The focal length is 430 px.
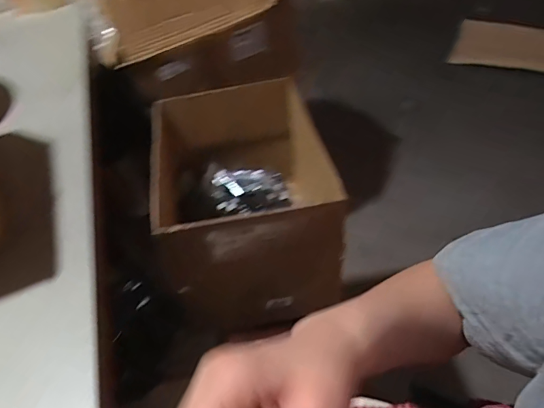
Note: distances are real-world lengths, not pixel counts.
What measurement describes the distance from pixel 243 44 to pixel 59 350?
2.212 feet

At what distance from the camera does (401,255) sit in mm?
1330

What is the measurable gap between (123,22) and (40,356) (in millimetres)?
614

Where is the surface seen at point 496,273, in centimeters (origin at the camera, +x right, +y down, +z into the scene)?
(15.6, 4.9, 30.9)

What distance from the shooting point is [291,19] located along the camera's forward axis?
91.4 centimetres

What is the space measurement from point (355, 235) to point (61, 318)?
989 millimetres

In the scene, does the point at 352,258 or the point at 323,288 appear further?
the point at 352,258

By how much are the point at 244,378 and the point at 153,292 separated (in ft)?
2.438

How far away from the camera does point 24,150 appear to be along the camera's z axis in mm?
521

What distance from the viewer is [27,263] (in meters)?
0.416

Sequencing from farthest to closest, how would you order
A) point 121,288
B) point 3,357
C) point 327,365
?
point 121,288 → point 3,357 → point 327,365

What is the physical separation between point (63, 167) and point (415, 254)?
1107 millimetres

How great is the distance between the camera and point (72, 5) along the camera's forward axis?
84.4cm

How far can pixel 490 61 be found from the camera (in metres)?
2.072

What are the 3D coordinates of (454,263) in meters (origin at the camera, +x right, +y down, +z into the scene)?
(0.146, 0.047, 0.354)

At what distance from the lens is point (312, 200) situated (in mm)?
874

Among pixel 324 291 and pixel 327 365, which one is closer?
pixel 327 365

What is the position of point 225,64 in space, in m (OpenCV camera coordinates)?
(-0.098, -0.290, 0.890)

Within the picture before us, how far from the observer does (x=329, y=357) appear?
239 mm

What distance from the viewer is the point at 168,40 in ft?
2.687

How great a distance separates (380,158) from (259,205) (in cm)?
101.3

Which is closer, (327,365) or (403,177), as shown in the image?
(327,365)

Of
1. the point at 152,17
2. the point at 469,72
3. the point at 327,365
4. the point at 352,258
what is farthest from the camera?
the point at 469,72
